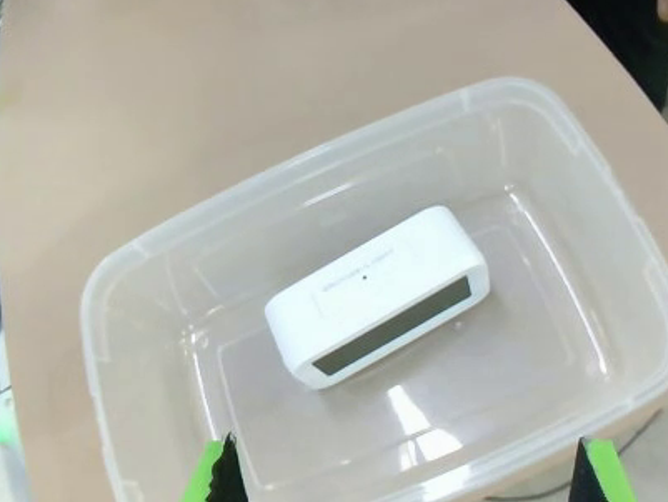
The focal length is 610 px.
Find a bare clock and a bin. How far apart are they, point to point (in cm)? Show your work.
Bare clock: pixel (375, 296), depth ≈ 35.1 cm
Bin: pixel (622, 299), depth ≈ 34.6 cm
Gap in the image plane ≈ 14.9 cm
Depth gap = 35.1 − 34.6 = 0.5 cm
Straight-line distance = √(gap in the image plane² + depth gap²) = √(14.9² + 0.5²) = 14.9 cm
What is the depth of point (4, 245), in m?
0.534
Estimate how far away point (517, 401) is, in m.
0.383
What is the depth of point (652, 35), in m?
0.742
